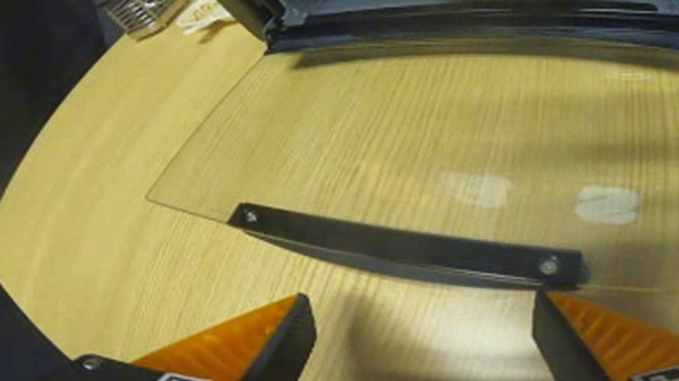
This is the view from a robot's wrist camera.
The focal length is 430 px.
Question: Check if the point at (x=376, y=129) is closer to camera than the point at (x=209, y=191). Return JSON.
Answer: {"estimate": true}

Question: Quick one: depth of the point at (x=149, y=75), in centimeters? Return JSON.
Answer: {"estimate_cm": 47.9}

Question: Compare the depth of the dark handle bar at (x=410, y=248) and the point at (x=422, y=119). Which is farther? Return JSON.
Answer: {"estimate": "point at (x=422, y=119)"}

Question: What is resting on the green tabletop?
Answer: The tabletop isn't green; it is a light yellowish wood-grain surface, with a black appliance and its clear panel on it.

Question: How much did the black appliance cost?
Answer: Can't tell from the photo.

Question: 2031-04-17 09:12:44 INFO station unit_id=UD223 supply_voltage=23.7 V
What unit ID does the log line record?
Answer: UD223

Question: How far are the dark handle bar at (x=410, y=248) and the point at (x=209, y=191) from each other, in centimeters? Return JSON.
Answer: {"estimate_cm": 15.7}

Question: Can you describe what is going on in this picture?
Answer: A gripper with two orange and black fingers is positioned over a light wood-grain table. In front of it, a clear panel with a dark handle is folded down from a black appliance at the top of the view. A metal wire object sits near the upper left corner.

